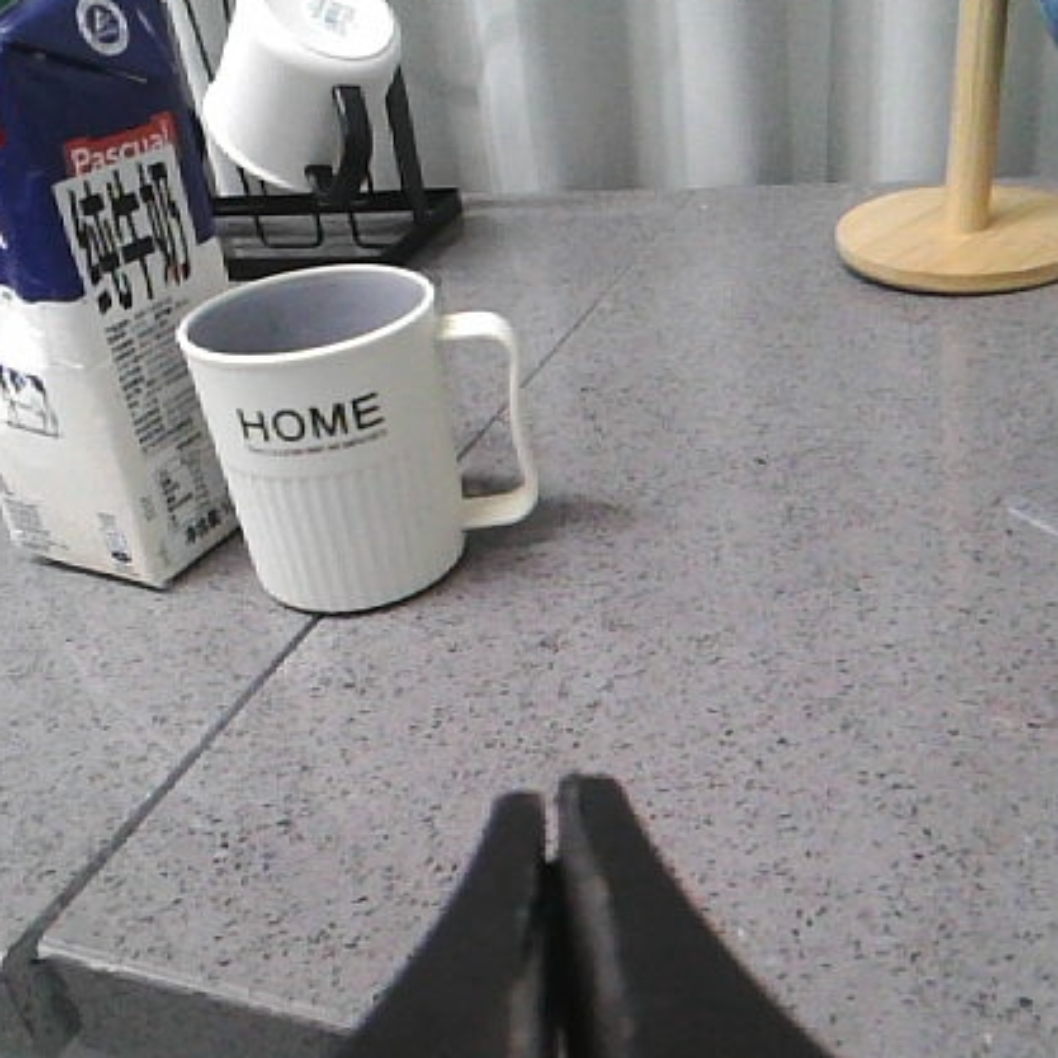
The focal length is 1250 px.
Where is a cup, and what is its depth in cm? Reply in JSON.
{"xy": [318, 381], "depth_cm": 37.6}
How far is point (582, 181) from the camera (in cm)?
82.0
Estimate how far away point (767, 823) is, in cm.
31.9
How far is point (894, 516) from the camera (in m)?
0.43
